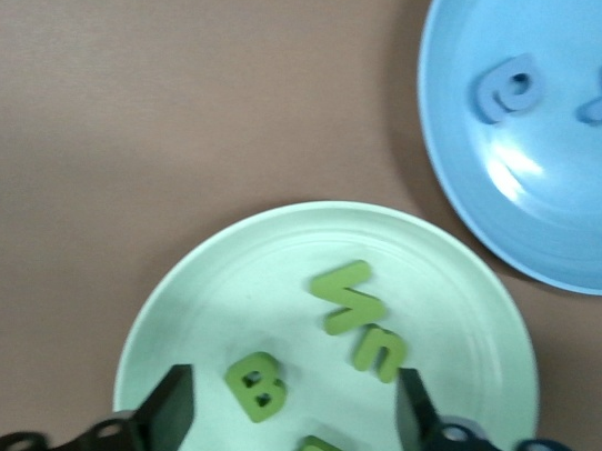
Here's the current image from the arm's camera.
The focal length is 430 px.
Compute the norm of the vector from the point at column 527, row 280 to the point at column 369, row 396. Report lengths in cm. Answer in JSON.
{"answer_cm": 10.4}
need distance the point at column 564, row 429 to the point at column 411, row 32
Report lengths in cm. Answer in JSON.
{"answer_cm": 22.9}
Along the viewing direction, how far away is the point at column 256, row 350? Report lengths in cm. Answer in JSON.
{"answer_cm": 21.7}
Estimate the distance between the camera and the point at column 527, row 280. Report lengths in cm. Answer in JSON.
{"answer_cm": 22.2}
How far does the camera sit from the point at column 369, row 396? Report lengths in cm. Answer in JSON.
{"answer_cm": 22.0}
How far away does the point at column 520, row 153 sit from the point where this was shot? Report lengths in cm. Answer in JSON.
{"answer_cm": 21.2}
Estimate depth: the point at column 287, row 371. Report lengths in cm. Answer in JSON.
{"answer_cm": 21.8}
